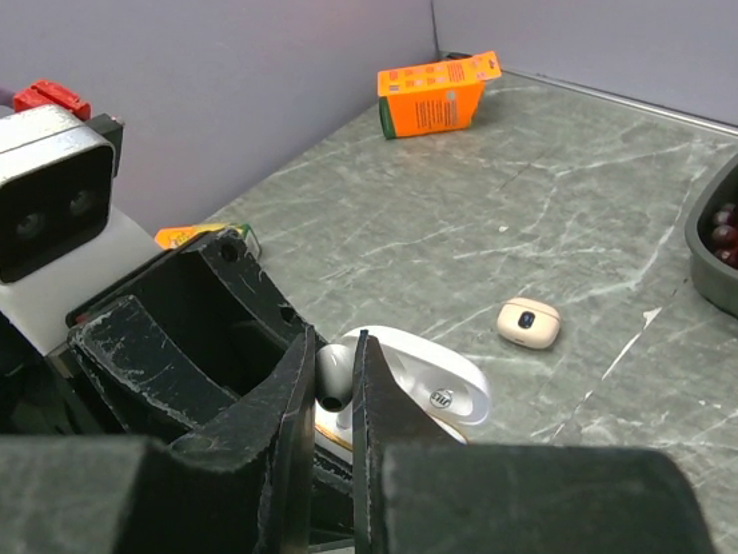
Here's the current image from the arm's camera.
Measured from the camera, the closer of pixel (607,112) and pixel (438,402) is pixel (438,402).
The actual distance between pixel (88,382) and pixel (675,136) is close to 70.0 centimeters.
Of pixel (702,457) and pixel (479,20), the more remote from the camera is pixel (479,20).
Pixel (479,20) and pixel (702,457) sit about 69.6 centimeters from each other.
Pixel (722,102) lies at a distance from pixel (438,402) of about 68.7 centimeters.
